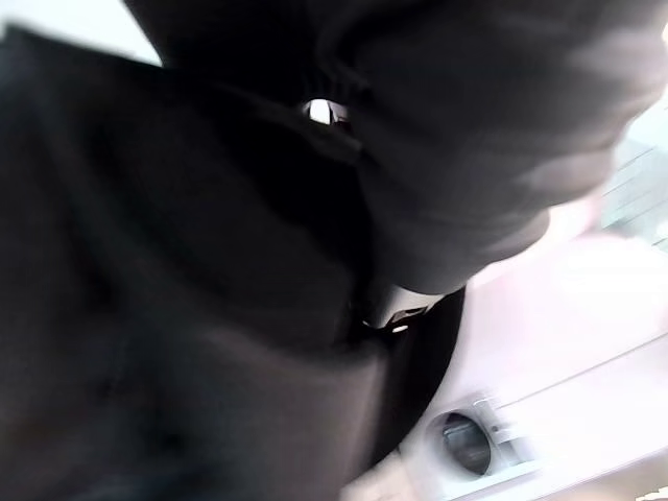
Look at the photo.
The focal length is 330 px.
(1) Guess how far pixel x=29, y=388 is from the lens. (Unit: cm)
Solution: 6.0 cm
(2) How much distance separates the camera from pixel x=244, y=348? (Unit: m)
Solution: 0.072 m
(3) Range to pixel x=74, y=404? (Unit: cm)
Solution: 6.4 cm
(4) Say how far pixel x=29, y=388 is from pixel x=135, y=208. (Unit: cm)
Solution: 3.9 cm
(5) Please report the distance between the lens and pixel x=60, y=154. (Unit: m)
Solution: 0.065 m
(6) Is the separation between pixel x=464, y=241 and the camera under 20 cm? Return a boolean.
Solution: true
